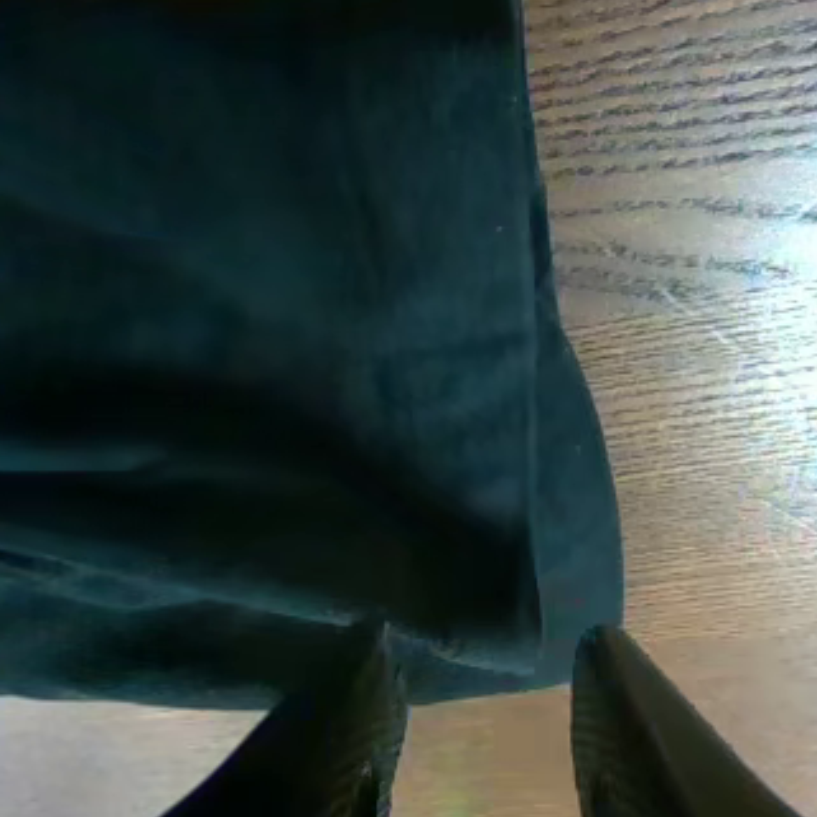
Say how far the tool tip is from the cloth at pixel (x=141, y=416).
About 7.8 cm
